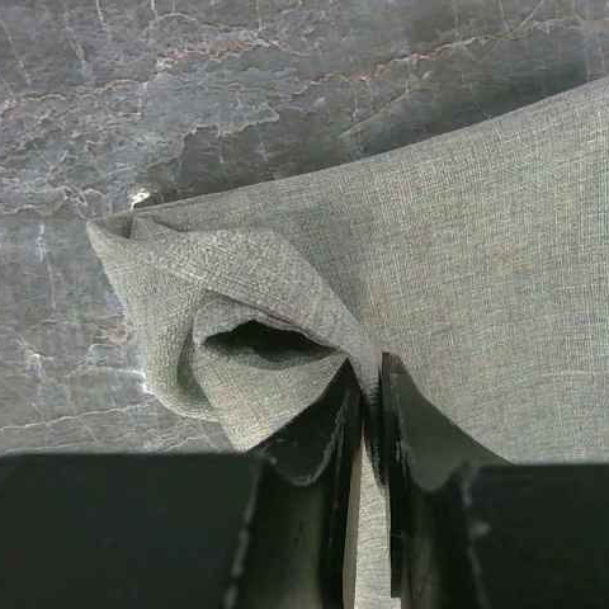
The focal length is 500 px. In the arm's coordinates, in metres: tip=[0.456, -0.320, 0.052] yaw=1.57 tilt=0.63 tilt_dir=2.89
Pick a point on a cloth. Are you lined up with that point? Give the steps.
Cloth: at (473, 253)
Going straight down, the gripper lands at: (372, 368)
Gap right in the picture: about 0.040 m
Gap up in the picture: about 0.030 m
Picture right, in the arm's axes = (cos(yaw), sin(yaw)) = (cos(1.57), sin(1.57)) = (0.001, 1.000)
Picture up, in the arm's axes = (-sin(yaw), cos(yaw)) = (-1.000, 0.001)
Move = gap right * picture right + gap up * picture up = 0.040 * (0.001, 1.000) + 0.030 * (-1.000, 0.001) = (-0.030, 0.040) m
Target = tip + move = (0.456, -0.320) + (-0.030, 0.040) = (0.426, -0.280) m
Distance to move = sqrt((-0.030)^2 + 0.040^2) = 0.050 m
Lined up (within 0.02 m)? 0.050 >= 0.02, so no
